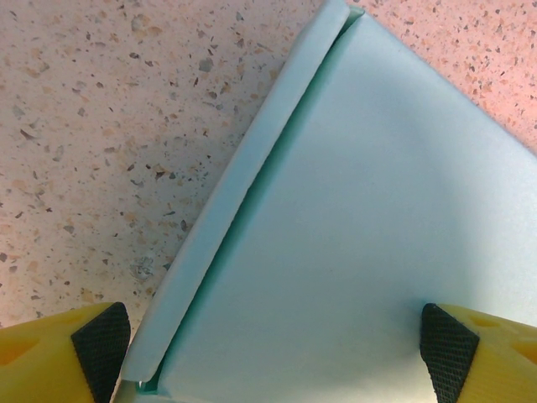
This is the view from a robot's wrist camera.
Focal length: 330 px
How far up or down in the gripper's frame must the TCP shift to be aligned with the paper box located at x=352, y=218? up by 3.1 cm
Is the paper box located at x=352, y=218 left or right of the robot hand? right
